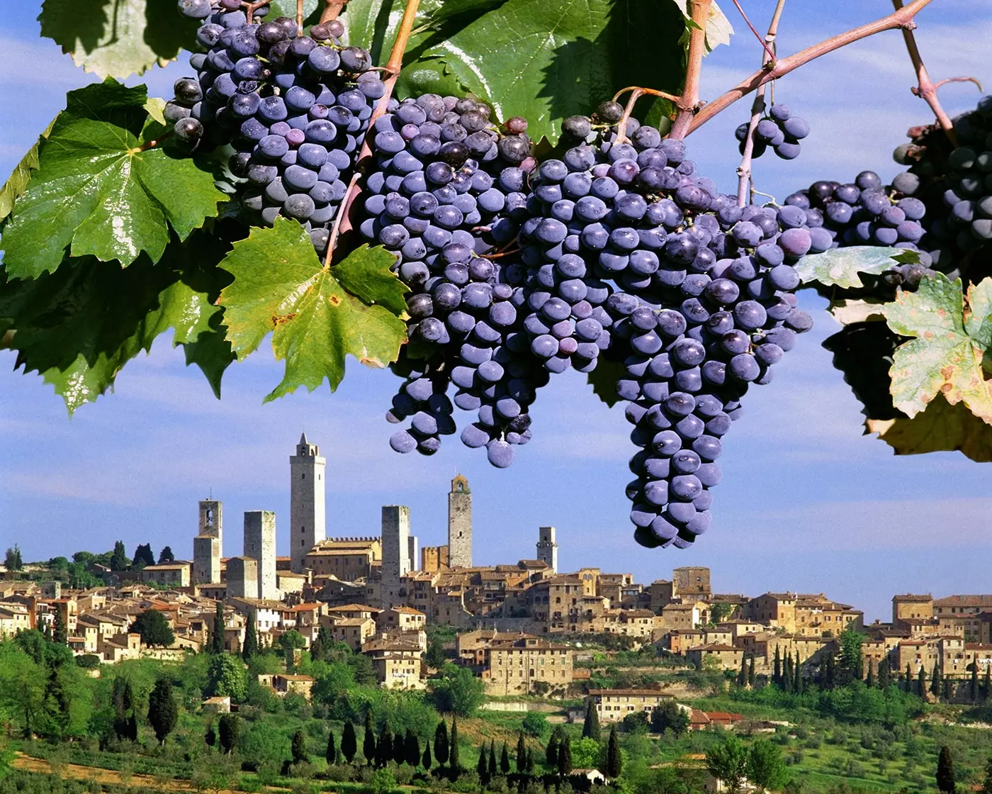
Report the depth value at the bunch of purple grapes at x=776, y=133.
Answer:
1.22 metres.
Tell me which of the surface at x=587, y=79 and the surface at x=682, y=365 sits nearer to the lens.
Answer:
The surface at x=682, y=365.
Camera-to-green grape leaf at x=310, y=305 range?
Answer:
1.16 metres.
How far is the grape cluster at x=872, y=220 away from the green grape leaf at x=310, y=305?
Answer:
0.37 metres.
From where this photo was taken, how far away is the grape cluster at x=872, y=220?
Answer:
1.26 metres.
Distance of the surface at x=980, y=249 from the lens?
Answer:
1.27 metres.
